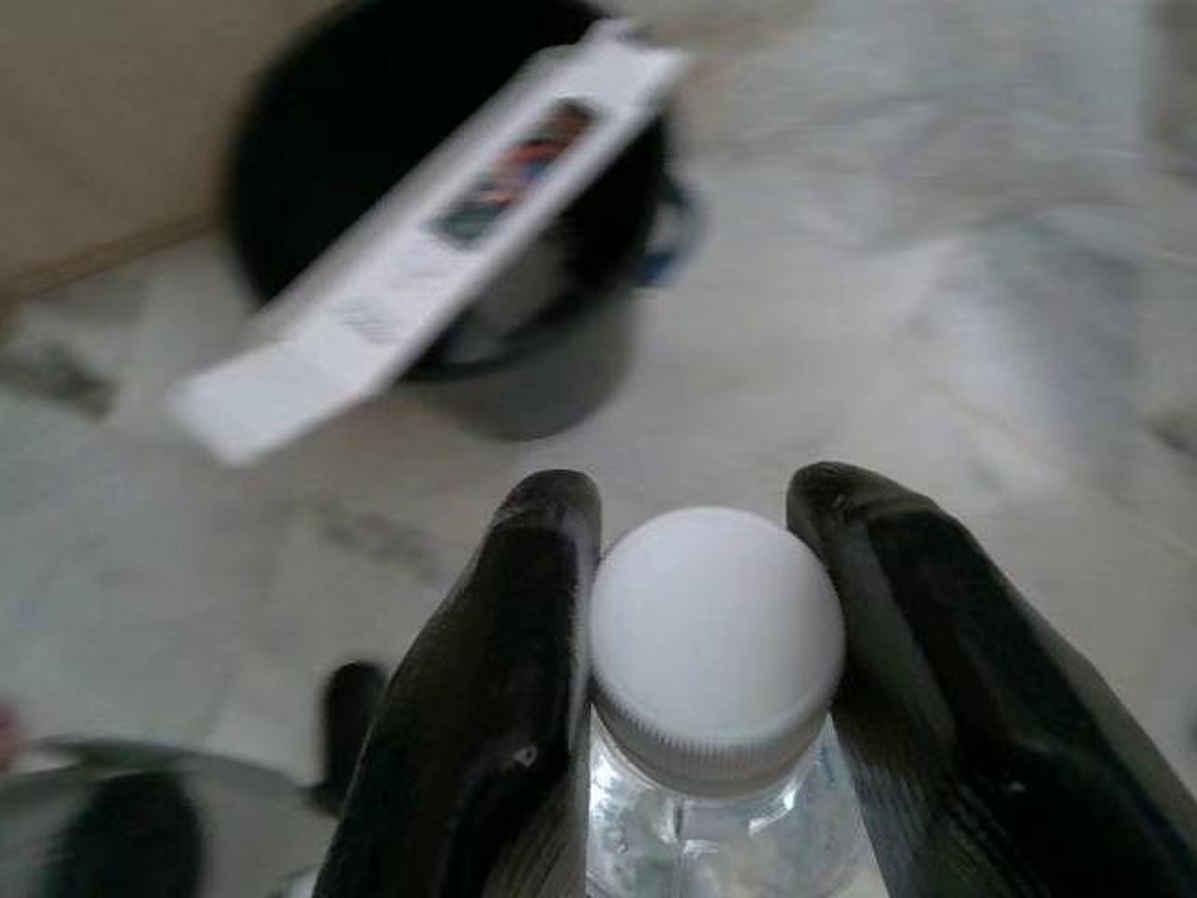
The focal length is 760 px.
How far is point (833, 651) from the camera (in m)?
0.07
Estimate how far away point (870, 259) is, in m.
0.77
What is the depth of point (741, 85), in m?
0.81
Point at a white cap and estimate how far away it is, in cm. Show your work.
Location: (717, 622)
Endpoints: (718, 509), (718, 794)
Apparent size = 794 - 509 = 285 px
Real size ≈ 3.0 cm
Distance from the camera = focal length * real size / apparent size = 760 * 3.0 / 285 = 8.0 cm
